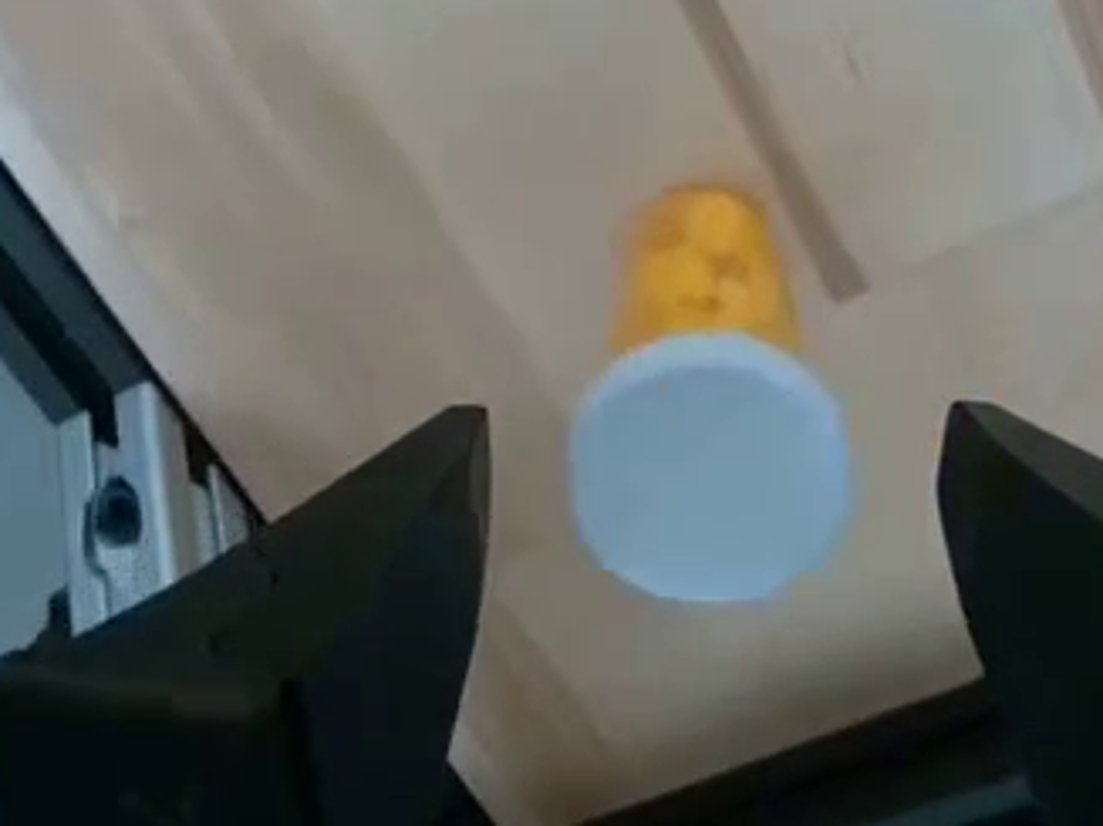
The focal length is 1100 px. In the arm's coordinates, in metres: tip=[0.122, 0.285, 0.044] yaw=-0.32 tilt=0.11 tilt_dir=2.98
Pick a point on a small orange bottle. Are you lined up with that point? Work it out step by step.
Small orange bottle: pixel (703, 413)
Spot straight below the gripper: (722, 450)
Error right in the picture ≈ -0.002 m
Error up in the picture ≈ 0.010 m
Picture right, in the arm's axes = (cos(yaw), sin(yaw)) = (cos(-0.32), sin(-0.32)) = (0.949, -0.315)
Picture up, in the arm's axes = (-sin(yaw), cos(yaw)) = (0.315, 0.949)
Move = error right · picture right + error up · picture up = -0.002 · (0.949, -0.315) + 0.010 · (0.315, 0.949) = (0.001, 0.010) m
Goal = tip + move = (0.122, 0.285) + (0.001, 0.010) = (0.123, 0.295) m
Length of the move = √(0.001² + 0.010²) = 0.010 m
Lined up (within 0.02 m)? 0.010 < 0.02, so yes
